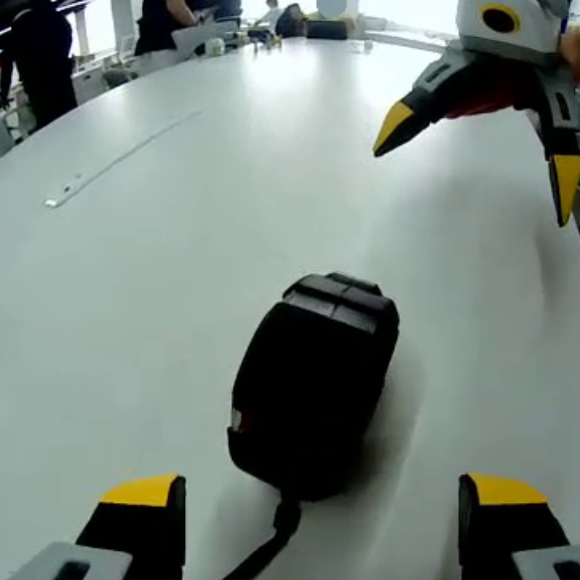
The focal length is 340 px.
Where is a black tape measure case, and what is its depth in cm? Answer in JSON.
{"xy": [320, 350], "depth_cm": 10.2}
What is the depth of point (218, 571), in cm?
12.2
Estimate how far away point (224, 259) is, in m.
0.245
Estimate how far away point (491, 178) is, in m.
0.362
